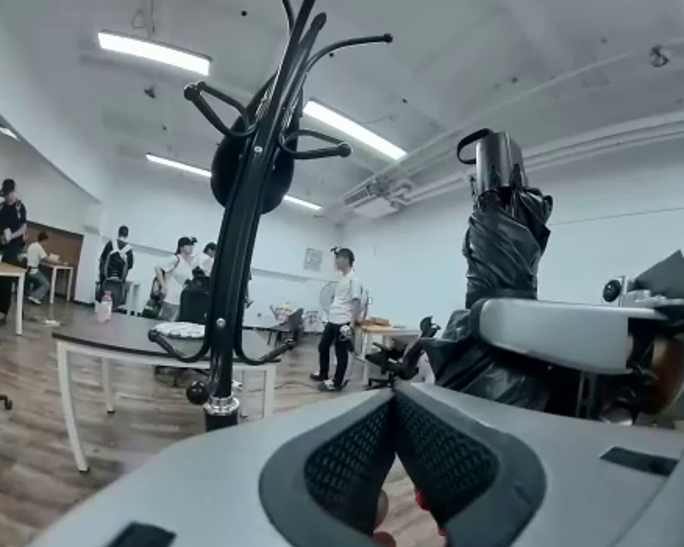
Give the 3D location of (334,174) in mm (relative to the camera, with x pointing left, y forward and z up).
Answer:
(176, 4228, 1834)

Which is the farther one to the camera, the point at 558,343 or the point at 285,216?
the point at 285,216

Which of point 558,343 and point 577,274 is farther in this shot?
point 577,274

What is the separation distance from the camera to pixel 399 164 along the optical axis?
10.643 ft

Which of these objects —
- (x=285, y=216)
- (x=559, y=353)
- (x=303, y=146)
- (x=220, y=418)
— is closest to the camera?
(x=559, y=353)

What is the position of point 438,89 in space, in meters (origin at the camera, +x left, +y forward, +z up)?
(-1.022, 2.177, 2.188)

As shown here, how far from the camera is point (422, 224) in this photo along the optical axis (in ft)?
11.85

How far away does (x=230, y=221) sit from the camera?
0.33m

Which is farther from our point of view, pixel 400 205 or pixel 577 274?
pixel 400 205

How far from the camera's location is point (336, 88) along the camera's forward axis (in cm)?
253.6

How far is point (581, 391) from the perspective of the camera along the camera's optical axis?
98mm

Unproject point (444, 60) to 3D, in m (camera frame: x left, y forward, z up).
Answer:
(-0.957, 1.812, 2.300)

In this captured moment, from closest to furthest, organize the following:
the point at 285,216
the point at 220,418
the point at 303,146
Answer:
1. the point at 220,418
2. the point at 303,146
3. the point at 285,216

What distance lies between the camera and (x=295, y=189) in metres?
5.00

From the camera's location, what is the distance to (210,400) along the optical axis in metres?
0.31

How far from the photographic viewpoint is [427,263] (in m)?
3.40

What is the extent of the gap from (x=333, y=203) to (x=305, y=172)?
34.22 inches

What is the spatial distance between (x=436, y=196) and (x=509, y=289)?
150.01 inches

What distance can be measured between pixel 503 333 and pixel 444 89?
3189 millimetres

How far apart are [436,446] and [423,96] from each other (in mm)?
3274

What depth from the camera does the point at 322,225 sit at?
557.6 centimetres

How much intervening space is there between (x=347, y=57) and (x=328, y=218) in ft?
12.17

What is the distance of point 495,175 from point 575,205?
2.92 meters
